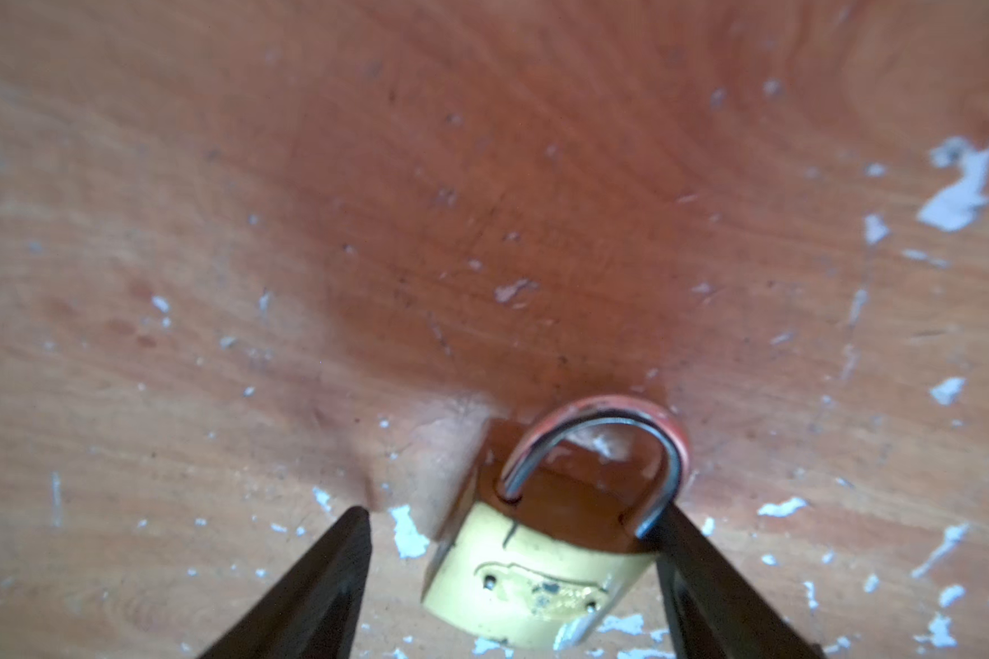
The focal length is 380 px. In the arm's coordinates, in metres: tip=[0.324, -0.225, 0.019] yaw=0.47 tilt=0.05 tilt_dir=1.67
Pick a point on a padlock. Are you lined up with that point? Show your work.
Padlock: at (545, 550)
Going straight down, the gripper lands at: (504, 528)
Gap right in the image ≈ 0.009 m
Gap up in the image ≈ 0.007 m (as if seen from straight overhead; perspective puts the point's pixel below the landing spot)
Image right, in the arm's axes = (cos(yaw), sin(yaw)) = (cos(0.47), sin(0.47)) = (0.892, 0.453)
Image up, in the arm's axes = (-sin(yaw), cos(yaw)) = (-0.453, 0.892)
Move = gap right × image right + gap up × image up = 0.009 × (0.892, 0.453) + 0.007 × (-0.453, 0.892) = (0.005, 0.010) m
Goal = tip + move = (0.324, -0.225) + (0.005, 0.010) = (0.329, -0.215) m
Distance to move = √(0.005² + 0.010²) = 0.011 m
Lined up (within 0.02 m)? 0.011 < 0.02, so yes
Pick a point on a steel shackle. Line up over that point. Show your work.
Steel shackle: at (597, 410)
Going straight down, the gripper lands at: (504, 528)
Gap right in the image ≈ 0.022 m
Gap up in the image ≈ 0.032 m
Image right, in the arm's axes = (cos(yaw), sin(yaw)) = (cos(0.47), sin(0.47)) = (0.892, 0.453)
Image up, in the arm's axes = (-sin(yaw), cos(yaw)) = (-0.453, 0.892)
Move = gap right × image right + gap up × image up = 0.022 × (0.892, 0.453) + 0.032 × (-0.453, 0.892) = (0.005, 0.039) m
Goal = tip + move = (0.324, -0.225) + (0.005, 0.039) = (0.329, -0.186) m
Distance to move = √(0.005² + 0.039²) = 0.039 m
Lined up already (within 0.02 m)? 0.039 ≥ 0.02, so no
